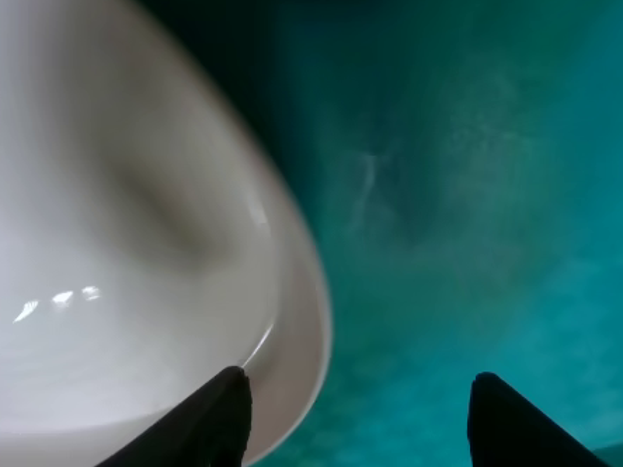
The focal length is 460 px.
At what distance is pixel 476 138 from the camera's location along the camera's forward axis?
9.5cm

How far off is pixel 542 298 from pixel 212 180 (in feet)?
0.318

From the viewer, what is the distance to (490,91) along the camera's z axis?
8.8cm

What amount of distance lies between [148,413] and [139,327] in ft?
0.136

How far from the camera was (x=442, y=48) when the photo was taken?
3.32 inches

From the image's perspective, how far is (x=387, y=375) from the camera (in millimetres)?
153

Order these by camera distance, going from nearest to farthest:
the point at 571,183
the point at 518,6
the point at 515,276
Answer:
the point at 518,6 < the point at 571,183 < the point at 515,276

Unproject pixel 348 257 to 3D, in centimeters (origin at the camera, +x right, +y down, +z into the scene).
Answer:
(1.0, 0.6, 12.0)

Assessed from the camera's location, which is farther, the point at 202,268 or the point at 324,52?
the point at 202,268

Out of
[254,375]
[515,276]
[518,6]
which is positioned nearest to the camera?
[518,6]

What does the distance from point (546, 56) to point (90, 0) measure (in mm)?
85

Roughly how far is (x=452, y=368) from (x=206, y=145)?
0.351ft

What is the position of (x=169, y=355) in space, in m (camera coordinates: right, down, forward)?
(-0.043, 0.037, 0.144)

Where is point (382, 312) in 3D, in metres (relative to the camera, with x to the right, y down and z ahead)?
(0.021, 0.023, 0.134)

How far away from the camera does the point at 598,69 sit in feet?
0.275

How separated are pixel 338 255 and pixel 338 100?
4.3 centimetres

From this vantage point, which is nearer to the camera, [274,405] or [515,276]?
[515,276]

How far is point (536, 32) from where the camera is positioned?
0.081 metres

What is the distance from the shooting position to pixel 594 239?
111 millimetres

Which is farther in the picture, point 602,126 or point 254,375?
point 254,375

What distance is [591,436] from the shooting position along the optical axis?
0.178 metres

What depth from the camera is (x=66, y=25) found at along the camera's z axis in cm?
8.8

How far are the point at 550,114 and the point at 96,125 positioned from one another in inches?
3.75
